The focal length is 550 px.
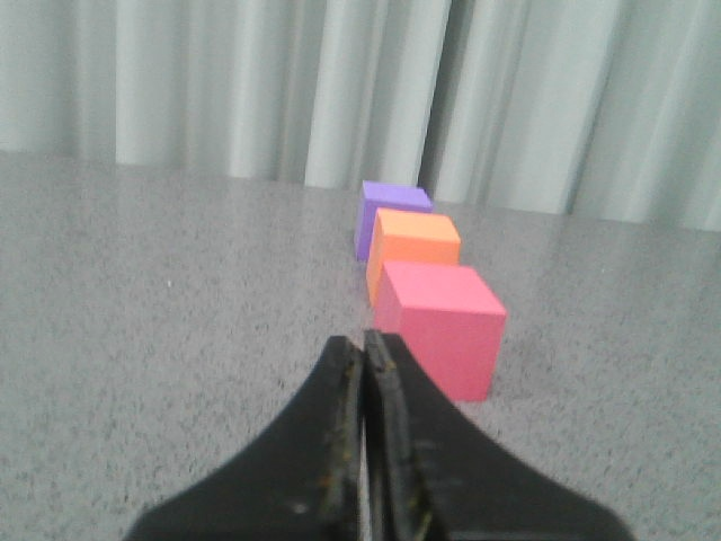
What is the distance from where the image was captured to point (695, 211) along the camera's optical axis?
2.650 feet

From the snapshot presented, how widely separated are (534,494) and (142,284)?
383 mm

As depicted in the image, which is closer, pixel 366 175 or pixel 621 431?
pixel 621 431

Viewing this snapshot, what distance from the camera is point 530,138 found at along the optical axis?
747 millimetres

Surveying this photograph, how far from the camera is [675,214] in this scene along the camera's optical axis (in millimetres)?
816

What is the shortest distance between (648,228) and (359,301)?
20.63 inches

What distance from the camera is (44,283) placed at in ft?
1.260

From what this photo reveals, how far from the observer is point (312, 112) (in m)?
0.711

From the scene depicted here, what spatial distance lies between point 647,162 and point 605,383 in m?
0.491

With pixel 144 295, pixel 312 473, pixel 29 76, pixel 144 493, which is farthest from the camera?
pixel 29 76

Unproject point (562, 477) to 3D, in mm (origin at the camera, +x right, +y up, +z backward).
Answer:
(101, -116, -278)

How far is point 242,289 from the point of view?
0.417 metres

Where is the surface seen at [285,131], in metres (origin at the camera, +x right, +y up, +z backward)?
(-0.100, 0.150, -0.726)

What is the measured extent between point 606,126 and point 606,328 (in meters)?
0.419

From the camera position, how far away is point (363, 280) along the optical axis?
0.464 m

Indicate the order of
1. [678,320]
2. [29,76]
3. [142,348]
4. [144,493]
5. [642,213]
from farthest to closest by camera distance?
[642,213]
[29,76]
[678,320]
[142,348]
[144,493]

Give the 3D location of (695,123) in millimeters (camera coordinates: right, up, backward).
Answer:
(459, 168, -766)

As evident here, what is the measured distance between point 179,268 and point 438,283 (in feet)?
0.709

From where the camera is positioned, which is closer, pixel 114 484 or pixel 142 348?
pixel 114 484

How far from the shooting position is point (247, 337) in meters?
0.356

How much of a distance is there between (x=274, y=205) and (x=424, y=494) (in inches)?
22.44

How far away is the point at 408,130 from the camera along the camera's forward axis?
0.715 metres

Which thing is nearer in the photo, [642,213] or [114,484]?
[114,484]
